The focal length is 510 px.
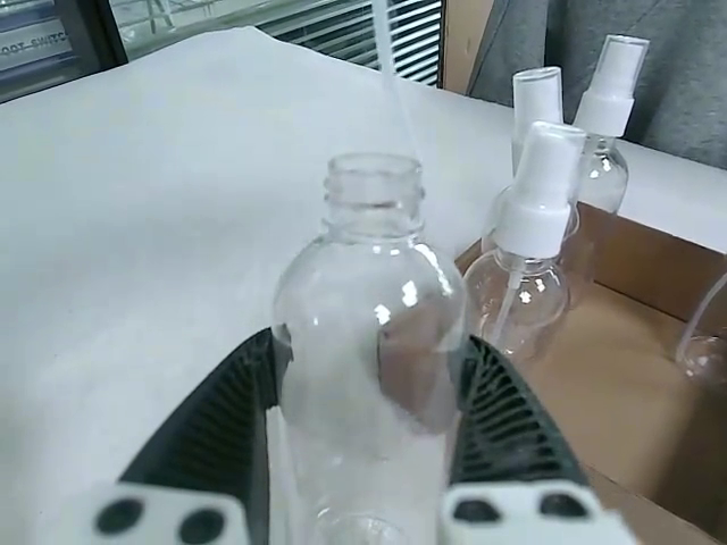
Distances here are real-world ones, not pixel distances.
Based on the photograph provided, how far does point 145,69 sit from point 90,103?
0.11m

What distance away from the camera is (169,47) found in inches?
27.05

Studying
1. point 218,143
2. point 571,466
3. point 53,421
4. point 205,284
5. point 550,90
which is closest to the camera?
point 571,466

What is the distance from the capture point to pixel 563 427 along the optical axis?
0.26 m

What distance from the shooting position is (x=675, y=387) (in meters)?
0.28

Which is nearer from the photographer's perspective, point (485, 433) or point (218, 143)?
point (485, 433)

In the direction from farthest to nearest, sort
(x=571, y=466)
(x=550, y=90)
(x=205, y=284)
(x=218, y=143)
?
(x=218, y=143), (x=205, y=284), (x=550, y=90), (x=571, y=466)

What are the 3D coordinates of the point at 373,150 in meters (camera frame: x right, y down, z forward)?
(-0.001, -0.114, 0.477)

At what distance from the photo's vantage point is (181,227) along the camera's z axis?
1.264ft

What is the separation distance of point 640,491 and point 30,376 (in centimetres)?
31.7

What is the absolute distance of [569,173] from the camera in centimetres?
17.2

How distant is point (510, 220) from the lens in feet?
0.60

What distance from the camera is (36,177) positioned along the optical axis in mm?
435

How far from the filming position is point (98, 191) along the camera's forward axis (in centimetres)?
42.0

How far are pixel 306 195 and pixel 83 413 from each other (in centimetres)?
22.6

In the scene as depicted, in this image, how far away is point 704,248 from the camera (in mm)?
276

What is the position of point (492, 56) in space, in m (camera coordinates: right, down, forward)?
(0.125, -0.228, 0.541)

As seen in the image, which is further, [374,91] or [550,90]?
[374,91]

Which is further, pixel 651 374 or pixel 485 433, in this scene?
pixel 651 374

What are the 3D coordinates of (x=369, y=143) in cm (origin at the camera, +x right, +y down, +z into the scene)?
(-0.4, -12.3, 48.7)

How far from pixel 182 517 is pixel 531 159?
148mm

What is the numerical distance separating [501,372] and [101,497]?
2.96 inches

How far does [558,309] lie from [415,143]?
12.33 inches
